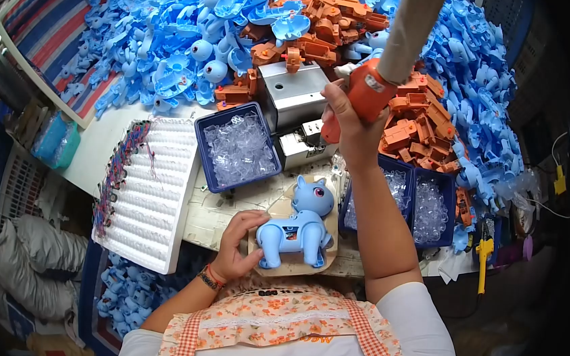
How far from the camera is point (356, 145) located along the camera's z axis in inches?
8.50

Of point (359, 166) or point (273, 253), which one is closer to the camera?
point (359, 166)

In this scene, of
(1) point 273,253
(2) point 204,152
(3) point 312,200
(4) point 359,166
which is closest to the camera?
(4) point 359,166

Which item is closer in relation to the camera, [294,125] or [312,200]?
[312,200]

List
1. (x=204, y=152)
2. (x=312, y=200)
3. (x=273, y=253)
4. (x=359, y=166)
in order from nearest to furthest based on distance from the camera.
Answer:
(x=359, y=166) → (x=273, y=253) → (x=312, y=200) → (x=204, y=152)

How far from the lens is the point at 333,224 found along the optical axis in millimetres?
364

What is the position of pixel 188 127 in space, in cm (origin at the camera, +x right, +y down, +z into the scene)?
(-23.0, -12.1, 44.9)

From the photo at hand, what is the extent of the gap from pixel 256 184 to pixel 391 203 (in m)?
0.278

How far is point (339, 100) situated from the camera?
0.646 feet

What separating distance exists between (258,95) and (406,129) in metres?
0.358

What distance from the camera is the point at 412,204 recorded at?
0.360 metres

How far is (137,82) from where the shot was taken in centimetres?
50.6

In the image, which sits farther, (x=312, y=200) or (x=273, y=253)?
(x=312, y=200)

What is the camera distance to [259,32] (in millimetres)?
373

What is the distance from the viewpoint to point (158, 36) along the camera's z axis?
423mm

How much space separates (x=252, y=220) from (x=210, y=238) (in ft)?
0.415

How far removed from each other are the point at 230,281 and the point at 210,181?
0.207 meters

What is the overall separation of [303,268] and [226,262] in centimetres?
13.5

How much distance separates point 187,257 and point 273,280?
0.555 m

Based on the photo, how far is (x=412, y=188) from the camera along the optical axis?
14.57 inches

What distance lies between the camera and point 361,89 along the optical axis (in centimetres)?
17.8

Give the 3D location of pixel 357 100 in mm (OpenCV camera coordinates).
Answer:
(76, -78, 193)

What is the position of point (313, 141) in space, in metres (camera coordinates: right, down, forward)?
(0.054, -0.069, 0.386)
